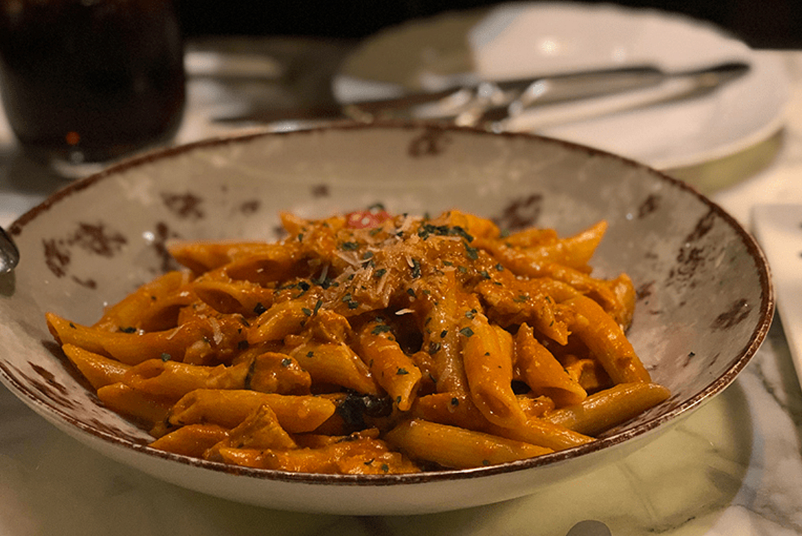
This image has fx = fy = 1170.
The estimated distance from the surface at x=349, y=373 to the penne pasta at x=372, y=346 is 11mm.
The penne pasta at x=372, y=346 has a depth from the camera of 348mm.
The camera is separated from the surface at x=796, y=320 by 387mm.
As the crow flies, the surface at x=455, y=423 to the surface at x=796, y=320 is 127mm.
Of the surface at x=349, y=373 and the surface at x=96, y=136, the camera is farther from the surface at x=96, y=136.
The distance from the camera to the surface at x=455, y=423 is 340mm.
